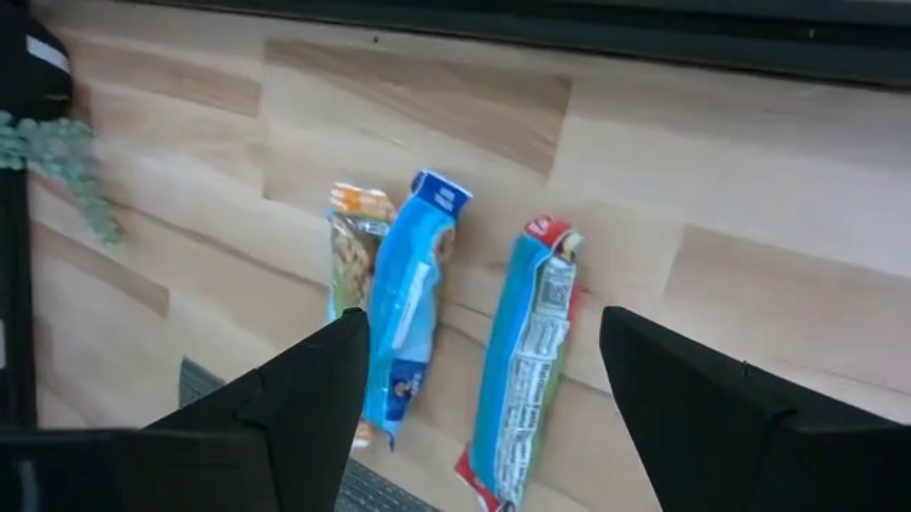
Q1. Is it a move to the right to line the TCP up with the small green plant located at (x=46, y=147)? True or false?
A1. false

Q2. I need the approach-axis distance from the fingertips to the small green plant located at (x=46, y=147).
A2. 23.5 cm forward.

